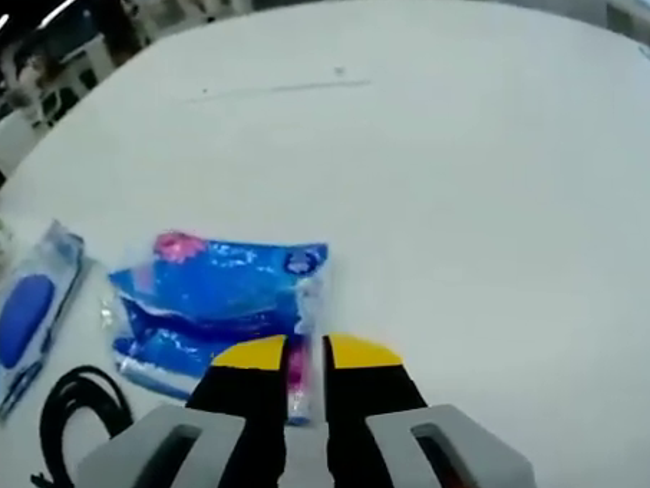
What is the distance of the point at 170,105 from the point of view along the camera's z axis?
37.0cm

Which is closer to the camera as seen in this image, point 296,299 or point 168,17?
point 296,299

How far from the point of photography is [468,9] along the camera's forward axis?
0.52 meters

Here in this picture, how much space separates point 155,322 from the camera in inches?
6.11

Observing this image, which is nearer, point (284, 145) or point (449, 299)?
point (449, 299)

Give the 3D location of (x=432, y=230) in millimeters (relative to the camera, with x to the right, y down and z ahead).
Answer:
(70, -7, 190)

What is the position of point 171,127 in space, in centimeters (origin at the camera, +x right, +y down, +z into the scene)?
(-19.1, -14.3, 32.5)

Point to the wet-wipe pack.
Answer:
(25,316)

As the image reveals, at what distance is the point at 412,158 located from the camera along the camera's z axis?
23.1 centimetres

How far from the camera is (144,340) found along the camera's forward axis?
155 millimetres

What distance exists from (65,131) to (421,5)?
89.4 centimetres

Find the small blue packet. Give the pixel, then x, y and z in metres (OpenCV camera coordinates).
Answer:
(214, 302), at (-0.057, 0.032, 0.152)

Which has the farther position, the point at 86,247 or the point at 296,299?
the point at 86,247

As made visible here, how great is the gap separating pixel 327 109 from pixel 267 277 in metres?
0.21

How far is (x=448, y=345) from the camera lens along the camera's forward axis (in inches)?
5.77

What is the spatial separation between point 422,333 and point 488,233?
82 mm

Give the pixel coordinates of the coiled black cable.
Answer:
(81, 415)

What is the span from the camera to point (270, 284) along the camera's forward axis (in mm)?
152

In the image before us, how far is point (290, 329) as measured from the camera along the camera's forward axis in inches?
5.44

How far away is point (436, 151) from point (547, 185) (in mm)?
101
